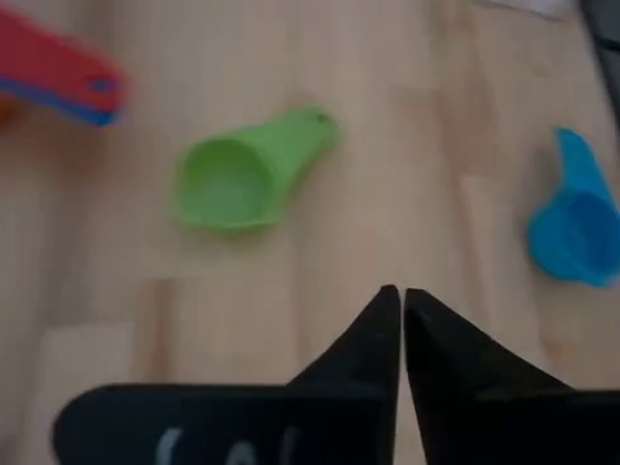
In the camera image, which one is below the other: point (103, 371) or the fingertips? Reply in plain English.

In the camera image, point (103, 371) is below the fingertips.

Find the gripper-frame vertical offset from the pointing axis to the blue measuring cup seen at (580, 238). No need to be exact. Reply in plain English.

The gripper's vertical error to the blue measuring cup seen at (580, 238), expressed in its own frame, is 0.06 m down.

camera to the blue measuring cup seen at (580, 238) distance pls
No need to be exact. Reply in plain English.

The picture puts the blue measuring cup seen at (580, 238) at a depth of 0.33 m.

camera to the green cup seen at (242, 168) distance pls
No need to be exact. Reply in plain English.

The picture puts the green cup seen at (242, 168) at a depth of 0.26 m.

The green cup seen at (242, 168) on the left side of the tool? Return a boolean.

True

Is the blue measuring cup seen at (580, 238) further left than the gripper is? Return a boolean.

False

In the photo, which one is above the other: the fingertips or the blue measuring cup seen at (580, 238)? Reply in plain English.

The blue measuring cup seen at (580, 238) appears above the fingertips in the photo.

